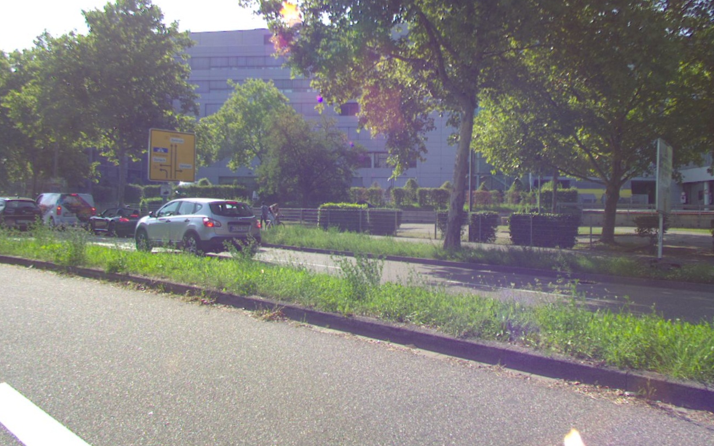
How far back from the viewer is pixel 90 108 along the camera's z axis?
34.0 m

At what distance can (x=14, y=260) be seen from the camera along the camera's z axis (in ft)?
39.2

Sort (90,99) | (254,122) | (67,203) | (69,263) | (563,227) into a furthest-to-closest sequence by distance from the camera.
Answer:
(254,122) > (90,99) > (67,203) > (563,227) > (69,263)

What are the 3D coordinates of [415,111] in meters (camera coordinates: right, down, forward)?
(2.16, -3.95, 19.54)

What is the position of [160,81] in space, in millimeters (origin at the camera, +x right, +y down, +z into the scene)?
(-11483, -8079, 32014)

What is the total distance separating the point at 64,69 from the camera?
29.7m

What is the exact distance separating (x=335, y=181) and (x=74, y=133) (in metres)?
21.9

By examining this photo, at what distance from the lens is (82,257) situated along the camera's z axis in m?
11.0

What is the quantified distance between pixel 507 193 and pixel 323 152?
734 inches

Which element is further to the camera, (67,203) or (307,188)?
(307,188)

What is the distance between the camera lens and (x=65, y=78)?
29.3 metres

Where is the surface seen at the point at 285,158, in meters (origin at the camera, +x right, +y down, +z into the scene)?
(-5.78, -5.14, 44.21)

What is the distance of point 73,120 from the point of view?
29.7 metres

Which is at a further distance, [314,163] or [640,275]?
[314,163]

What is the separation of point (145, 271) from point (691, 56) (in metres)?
12.6

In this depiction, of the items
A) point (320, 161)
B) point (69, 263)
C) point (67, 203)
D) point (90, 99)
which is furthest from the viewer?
point (320, 161)

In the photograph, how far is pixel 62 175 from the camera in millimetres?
42356

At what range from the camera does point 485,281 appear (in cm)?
1144

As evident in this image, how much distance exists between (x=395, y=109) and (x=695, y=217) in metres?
39.4

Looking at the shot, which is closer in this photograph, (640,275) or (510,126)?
(640,275)

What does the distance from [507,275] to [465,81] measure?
7.78 metres

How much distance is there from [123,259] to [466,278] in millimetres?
6763

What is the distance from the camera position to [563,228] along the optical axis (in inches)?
866
